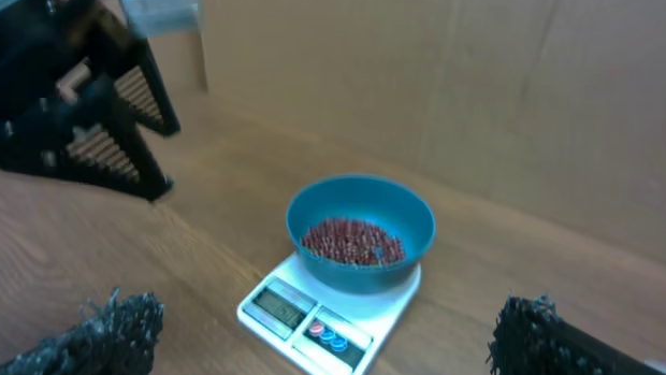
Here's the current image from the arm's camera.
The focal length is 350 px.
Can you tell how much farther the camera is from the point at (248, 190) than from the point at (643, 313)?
approximately 0.195 metres
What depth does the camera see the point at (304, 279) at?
approximately 0.417 metres
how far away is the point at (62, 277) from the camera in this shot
approximately 0.438 metres
